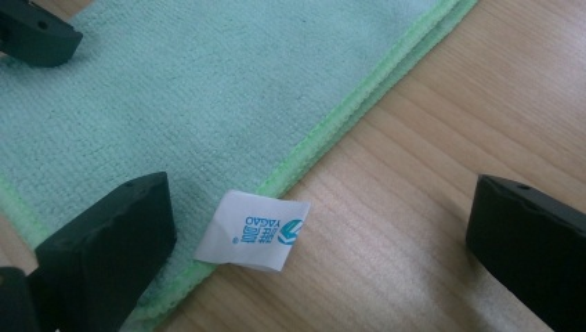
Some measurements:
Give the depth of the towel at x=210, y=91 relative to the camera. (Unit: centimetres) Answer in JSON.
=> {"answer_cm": 10}
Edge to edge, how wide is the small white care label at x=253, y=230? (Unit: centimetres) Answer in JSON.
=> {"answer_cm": 3}
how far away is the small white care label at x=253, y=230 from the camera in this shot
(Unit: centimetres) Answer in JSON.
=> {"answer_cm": 8}
